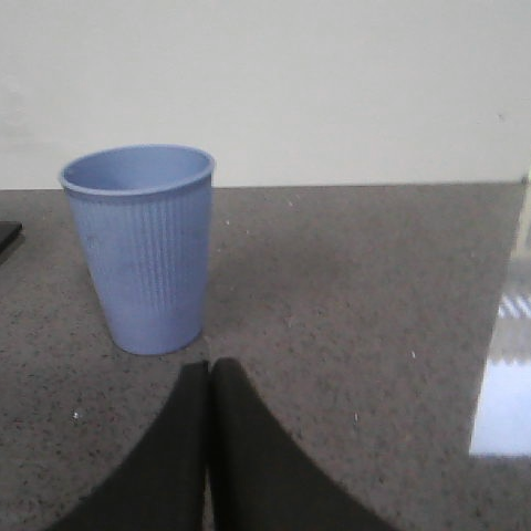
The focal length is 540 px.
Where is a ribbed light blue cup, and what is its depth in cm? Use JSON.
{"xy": [138, 198], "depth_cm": 25.0}
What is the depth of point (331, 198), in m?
0.51
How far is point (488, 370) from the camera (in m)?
0.29
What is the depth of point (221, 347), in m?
0.31
